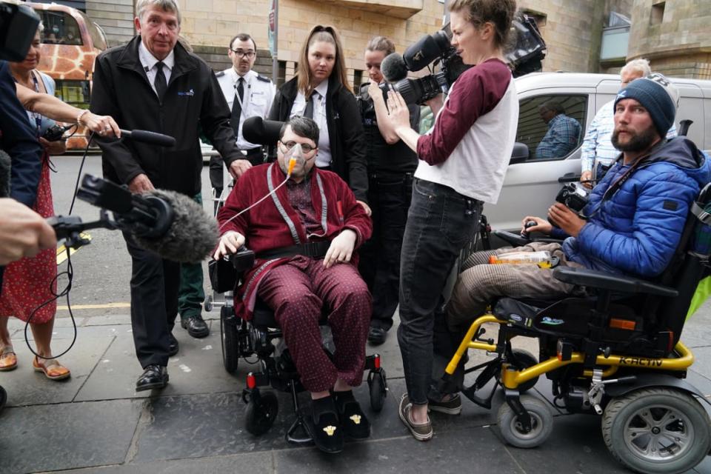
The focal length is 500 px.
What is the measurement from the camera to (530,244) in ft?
9.05

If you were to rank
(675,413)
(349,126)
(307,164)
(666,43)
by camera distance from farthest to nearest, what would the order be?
1. (666,43)
2. (349,126)
3. (307,164)
4. (675,413)

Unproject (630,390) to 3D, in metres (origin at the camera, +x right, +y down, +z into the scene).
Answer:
(1.24, 0.69, 2.25)

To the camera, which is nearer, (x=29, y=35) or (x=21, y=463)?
(x=29, y=35)

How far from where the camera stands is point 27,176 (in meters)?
2.30

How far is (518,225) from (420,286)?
2.56m

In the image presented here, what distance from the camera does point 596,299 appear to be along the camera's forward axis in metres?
2.26

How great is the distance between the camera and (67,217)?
123cm

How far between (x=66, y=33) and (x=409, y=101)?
1210 centimetres

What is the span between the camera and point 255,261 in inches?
104

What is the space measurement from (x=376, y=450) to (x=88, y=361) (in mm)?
1971

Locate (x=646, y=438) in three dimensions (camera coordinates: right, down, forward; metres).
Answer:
(1.37, 0.95, 2.36)

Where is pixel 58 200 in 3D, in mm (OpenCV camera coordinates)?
(-4627, -570, 7797)

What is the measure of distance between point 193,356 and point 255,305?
3.72 ft

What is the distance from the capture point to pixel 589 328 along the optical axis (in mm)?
2254

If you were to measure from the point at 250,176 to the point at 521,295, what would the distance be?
1.57m

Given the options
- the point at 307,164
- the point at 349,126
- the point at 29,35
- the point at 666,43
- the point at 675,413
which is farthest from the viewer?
the point at 666,43

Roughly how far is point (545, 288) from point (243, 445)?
1630 millimetres

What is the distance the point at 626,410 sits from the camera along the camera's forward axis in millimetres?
2242

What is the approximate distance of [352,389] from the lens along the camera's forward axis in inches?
108

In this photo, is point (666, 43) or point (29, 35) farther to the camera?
point (666, 43)

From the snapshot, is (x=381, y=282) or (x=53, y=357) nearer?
(x=53, y=357)

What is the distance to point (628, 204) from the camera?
88.4 inches
